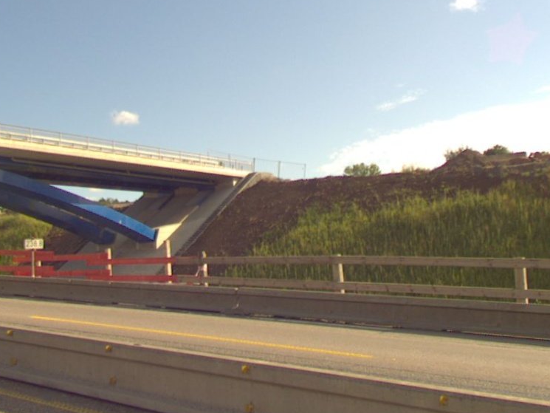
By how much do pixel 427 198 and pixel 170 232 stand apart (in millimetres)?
21904

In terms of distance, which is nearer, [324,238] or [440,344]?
[440,344]

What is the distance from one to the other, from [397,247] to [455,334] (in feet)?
119

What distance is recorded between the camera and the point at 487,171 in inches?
2082

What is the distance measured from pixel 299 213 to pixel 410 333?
4645 cm

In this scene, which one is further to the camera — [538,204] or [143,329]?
[538,204]

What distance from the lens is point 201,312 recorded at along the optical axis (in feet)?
48.8

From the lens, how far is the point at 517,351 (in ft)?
32.1

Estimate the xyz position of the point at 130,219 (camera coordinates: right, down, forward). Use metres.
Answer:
(-14.01, 1.20, 70.22)

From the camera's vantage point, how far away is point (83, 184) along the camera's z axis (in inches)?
2392

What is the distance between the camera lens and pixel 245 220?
197ft

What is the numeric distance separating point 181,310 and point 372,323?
4.56 meters

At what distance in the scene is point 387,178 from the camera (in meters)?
58.8

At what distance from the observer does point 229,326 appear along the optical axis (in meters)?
12.4

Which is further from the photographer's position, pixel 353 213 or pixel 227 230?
pixel 227 230

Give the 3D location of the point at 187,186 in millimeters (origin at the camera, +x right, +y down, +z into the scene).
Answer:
(-7690, -1669, 64348)

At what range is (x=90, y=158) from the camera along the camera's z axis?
52.5 m

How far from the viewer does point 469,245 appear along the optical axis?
4529 centimetres

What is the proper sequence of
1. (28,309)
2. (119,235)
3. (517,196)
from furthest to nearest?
1. (119,235)
2. (517,196)
3. (28,309)

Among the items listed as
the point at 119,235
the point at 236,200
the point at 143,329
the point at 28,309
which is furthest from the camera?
the point at 236,200

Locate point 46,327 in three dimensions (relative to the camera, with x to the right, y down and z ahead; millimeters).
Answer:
(-3572, 1842, 11280)

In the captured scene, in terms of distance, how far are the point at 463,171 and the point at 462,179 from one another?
1458 millimetres

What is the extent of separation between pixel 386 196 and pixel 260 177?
15.7 m
